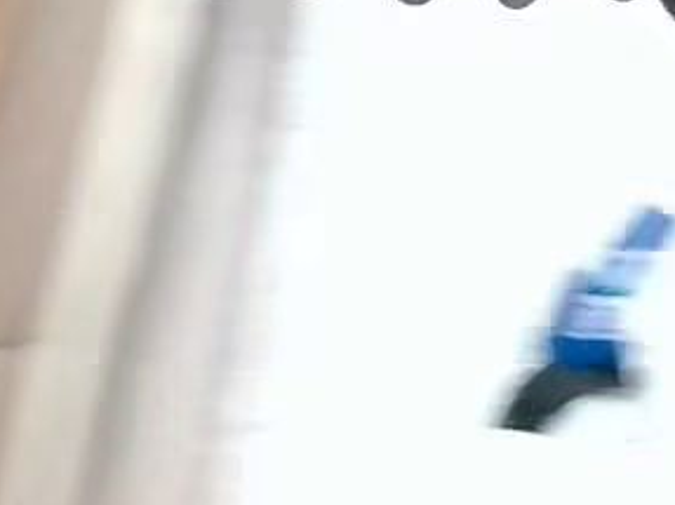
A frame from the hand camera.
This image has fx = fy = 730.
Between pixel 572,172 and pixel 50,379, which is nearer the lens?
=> pixel 572,172
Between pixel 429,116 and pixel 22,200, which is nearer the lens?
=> pixel 429,116
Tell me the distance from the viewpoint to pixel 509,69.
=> 362 mm
